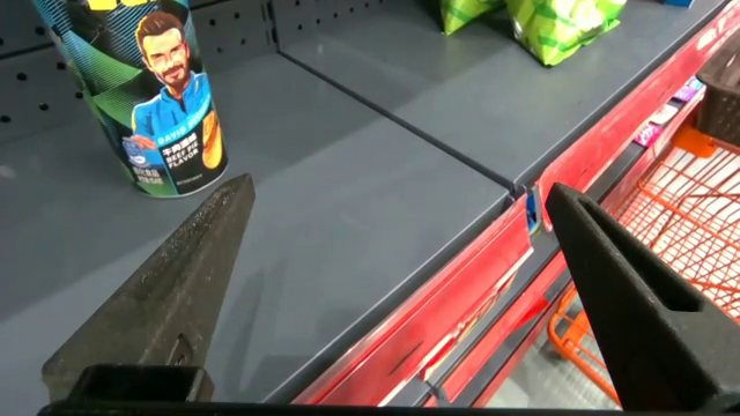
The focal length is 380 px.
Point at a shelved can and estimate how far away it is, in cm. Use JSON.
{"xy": [124, 39], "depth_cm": 18.3}
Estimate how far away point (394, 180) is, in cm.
26.6
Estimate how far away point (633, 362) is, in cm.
8.3
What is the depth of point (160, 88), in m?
0.205
